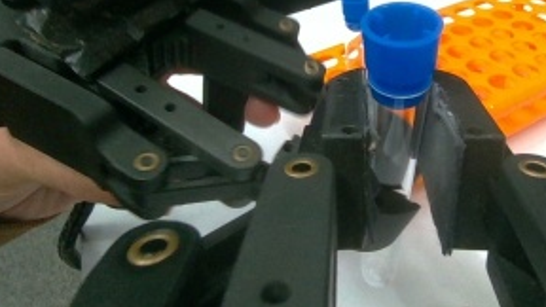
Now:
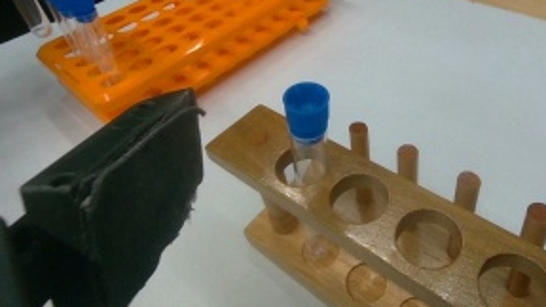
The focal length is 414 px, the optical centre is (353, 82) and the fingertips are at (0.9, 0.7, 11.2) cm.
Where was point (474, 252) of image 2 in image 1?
out of view
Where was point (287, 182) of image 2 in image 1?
out of view
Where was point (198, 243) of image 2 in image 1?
out of view
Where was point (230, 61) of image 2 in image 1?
[507, 130]
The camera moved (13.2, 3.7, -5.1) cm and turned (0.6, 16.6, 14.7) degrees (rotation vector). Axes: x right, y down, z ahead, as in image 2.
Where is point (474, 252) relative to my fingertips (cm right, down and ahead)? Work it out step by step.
Same point in image 1: out of view, so can't triangulate
Estimated depth ~ 13.6 cm
Right of the camera = (x - centre x) * depth / focal length = (474 - 353) * 13.6 / 414 = 4.0 cm
Down from the camera = (y - centre y) * depth / focal length = (252 - 82) * 13.6 / 414 = 5.6 cm
Offset = (right, down, depth) - fingertips = (4.0, 5.6, 13.6) - (0.9, 0.7, 11.2) = (3.1, 4.9, 2.4) cm
Is that point where the fingertips would close? no
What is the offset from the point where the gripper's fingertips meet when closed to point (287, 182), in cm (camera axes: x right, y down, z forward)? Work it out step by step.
Same point in image 1: out of view, so can't triangulate
Estimated depth ~ 16.9 cm
Right of the camera = (x - centre x) * depth / focal length = (287 - 353) * 16.9 / 414 = -2.7 cm
Down from the camera = (y - centre y) * depth / focal length = (182 - 82) * 16.9 / 414 = 4.1 cm
Offset = (right, down, depth) - fingertips = (-2.7, 4.1, 16.9) - (0.9, 0.7, 11.2) = (-3.6, 3.4, 5.7) cm
Is that point where the fingertips would close? no
